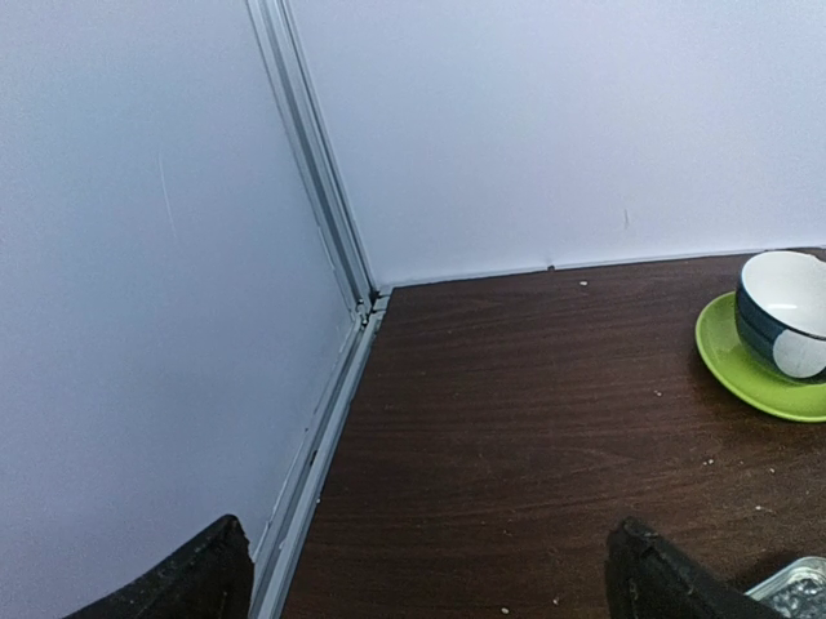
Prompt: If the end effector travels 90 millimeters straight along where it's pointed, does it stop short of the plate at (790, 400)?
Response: Yes.

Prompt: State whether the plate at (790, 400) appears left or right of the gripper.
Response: Right.

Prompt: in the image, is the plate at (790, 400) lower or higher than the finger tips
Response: Higher.

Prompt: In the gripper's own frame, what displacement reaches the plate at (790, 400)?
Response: Right by 251 millimeters / down by 54 millimeters / forward by 121 millimeters.

